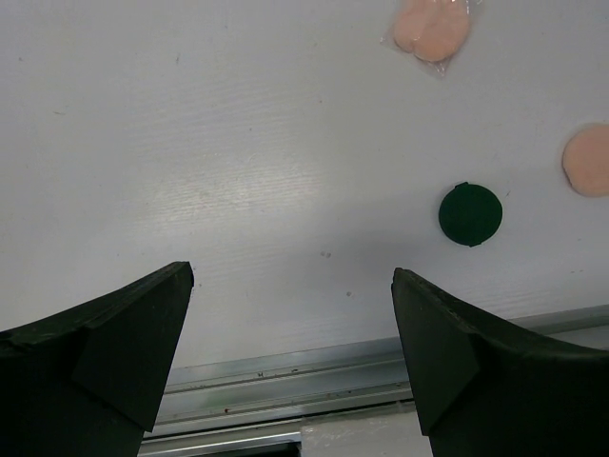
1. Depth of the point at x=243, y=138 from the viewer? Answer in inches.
12.7 in
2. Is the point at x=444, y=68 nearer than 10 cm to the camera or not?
no
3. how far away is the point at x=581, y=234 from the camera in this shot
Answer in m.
0.319 m
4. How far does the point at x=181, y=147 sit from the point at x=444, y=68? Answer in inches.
9.3 in
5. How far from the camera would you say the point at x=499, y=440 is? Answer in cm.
7.2 cm
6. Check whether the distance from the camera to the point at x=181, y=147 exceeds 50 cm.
no
